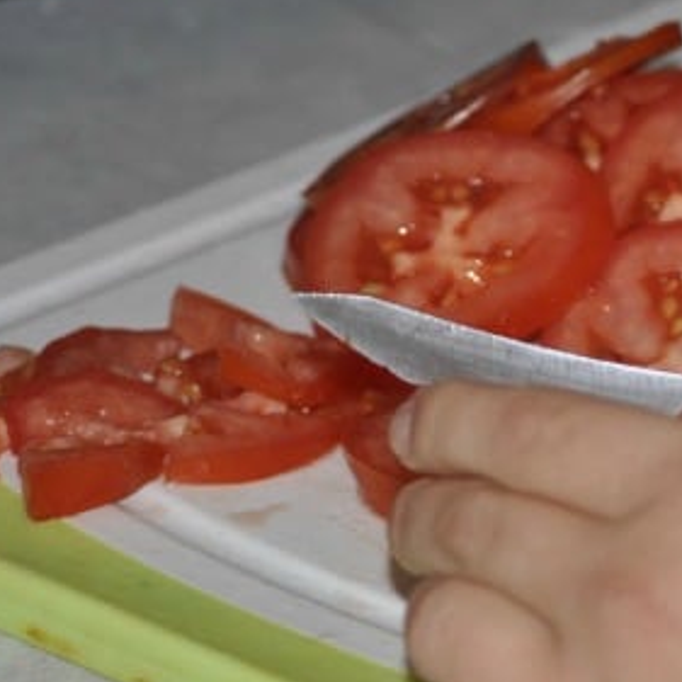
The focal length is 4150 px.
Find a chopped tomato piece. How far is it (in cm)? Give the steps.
Location: (457, 229)
Edges: (292, 229), (612, 229)
Apparent span = 612 − 292 = 320 px
Actual span ≈ 6.2 cm
Distance = focal length × actual span ÷ apparent span = 4150 × 6.2 ÷ 320 = 80.4 cm
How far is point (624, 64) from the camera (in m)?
0.843
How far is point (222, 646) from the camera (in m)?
0.737
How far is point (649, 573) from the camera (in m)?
0.645
